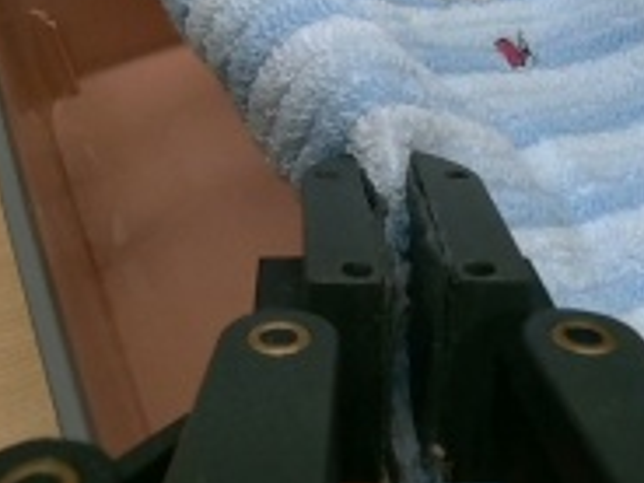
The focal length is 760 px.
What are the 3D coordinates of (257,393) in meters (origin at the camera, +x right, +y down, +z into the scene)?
(-0.005, 0.012, 0.063)

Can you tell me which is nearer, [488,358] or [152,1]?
[488,358]

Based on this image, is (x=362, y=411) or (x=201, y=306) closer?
(x=362, y=411)

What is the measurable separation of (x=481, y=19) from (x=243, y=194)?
0.132 meters

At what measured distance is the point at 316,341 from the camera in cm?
7.0

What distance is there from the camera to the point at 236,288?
0.248 m

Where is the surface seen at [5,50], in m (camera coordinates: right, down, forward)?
(-0.093, -0.056, 0.216)

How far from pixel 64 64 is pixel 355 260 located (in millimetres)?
230

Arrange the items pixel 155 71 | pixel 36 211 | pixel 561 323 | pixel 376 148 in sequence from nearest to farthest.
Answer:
pixel 561 323, pixel 376 148, pixel 36 211, pixel 155 71

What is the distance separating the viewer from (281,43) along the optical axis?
0.360ft

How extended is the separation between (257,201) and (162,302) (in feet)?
0.162

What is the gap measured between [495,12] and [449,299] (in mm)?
98

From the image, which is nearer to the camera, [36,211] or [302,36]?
[302,36]

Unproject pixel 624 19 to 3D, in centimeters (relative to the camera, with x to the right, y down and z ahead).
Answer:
(6.5, -4.8, 16.0)

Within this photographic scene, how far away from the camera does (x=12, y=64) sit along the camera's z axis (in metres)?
0.222

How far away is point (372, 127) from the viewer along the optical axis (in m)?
0.107

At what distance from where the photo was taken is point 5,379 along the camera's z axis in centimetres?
23.1

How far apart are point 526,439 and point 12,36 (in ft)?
0.727

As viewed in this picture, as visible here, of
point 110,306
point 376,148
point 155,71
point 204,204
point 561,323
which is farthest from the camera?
point 155,71

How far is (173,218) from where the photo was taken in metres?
0.261

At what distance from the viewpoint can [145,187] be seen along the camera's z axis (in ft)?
0.877

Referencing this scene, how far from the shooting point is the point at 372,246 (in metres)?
0.084

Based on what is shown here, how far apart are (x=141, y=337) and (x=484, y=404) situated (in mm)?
172
